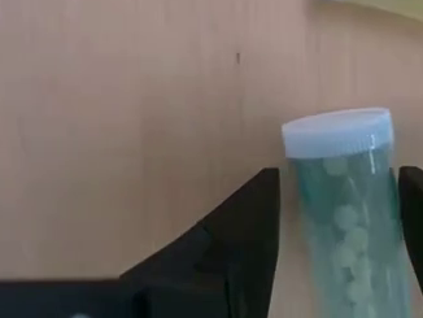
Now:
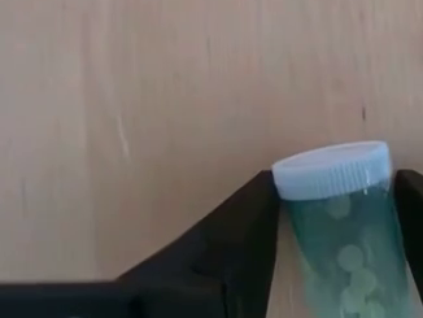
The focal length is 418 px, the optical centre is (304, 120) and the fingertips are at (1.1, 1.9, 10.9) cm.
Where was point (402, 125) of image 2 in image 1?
[279, 73]
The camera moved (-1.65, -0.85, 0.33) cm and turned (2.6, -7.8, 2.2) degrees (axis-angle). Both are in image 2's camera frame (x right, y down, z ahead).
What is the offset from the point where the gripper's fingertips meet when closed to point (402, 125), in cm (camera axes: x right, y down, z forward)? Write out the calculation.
In image 1: (279, 73)
Lens distortion: small
With the camera's turn undone = (279, 73) rotated by (-2.6, 7.8, -2.2) degrees = (335, 92)
Parallax in x = 335 - 402 = -67 px
Pixels from centre = 335 - 304 = 31 px
Depth = (focal length · move right - pixels from centre · move ahead) / parallax = (418 · (-1.65) - 31 · 0.33) / (-67) = (-689.7 - 10.23) / (-67) = -699.93 / (-67) = 10.4 cm
Right of the camera = (x - centre x) · depth / focal length = (402 - 304) · 10.4 / 418 = 2.4 cm
Down from the camera = (y - centre y) · depth / focal length = (125 - 120) · 10.4 / 418 = 0.1 cm
Offset = (right, down, depth) - fingertips = (2.4, 0.1, 10.4) - (1.1, 1.9, 10.9) = (1.3, -1.8, -0.5) cm
Would closing now pinch that exact spot? no
